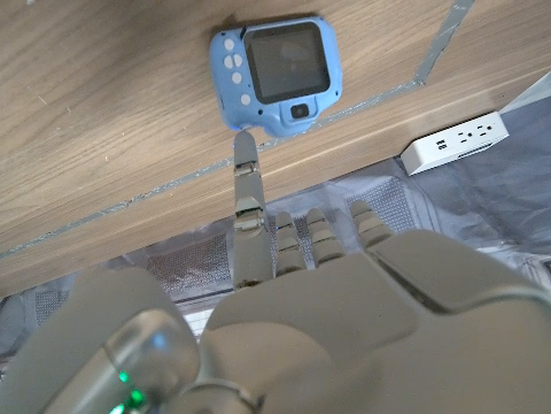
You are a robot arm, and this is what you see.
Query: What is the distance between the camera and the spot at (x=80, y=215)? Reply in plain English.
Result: It's 0.323 m away.
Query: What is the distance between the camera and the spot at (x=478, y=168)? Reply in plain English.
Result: It's 0.525 m away.
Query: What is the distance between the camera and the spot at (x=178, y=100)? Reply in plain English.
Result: It's 0.193 m away.
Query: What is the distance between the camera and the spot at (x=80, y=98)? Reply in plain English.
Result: It's 0.159 m away.
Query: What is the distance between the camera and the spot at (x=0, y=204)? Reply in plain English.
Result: It's 0.238 m away.
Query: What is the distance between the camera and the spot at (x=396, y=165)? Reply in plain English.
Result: It's 0.546 m away.
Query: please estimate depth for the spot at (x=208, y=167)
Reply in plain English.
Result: About 0.313 m from the camera.
